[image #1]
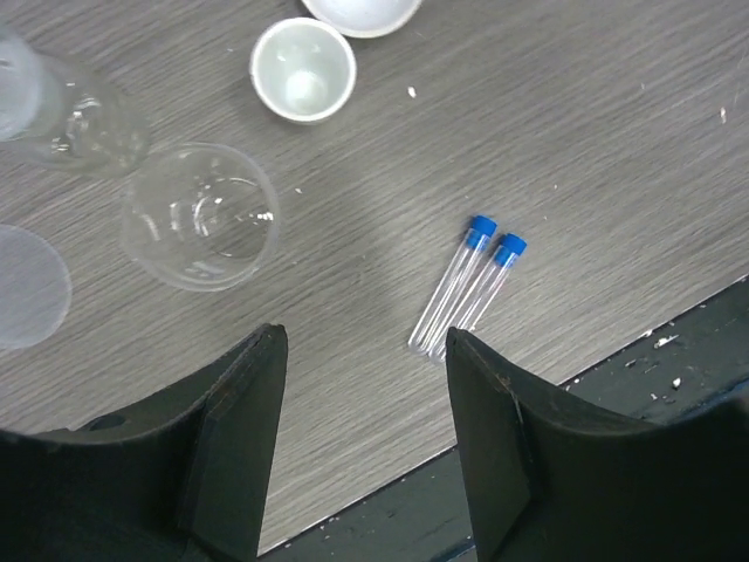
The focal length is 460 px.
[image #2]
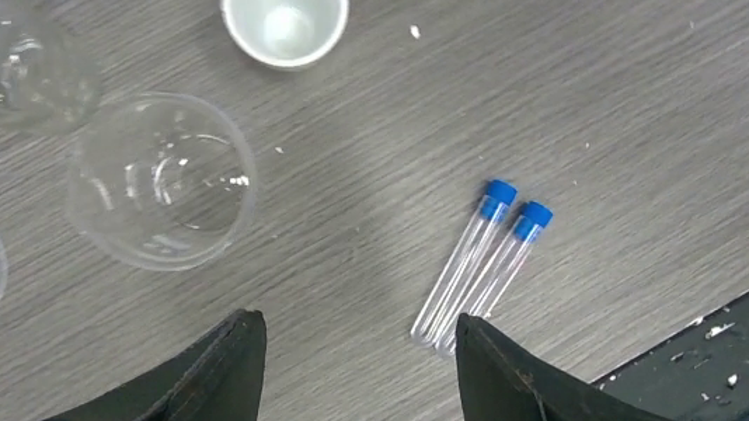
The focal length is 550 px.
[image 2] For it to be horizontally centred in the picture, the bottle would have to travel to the right.
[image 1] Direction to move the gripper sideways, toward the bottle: left.
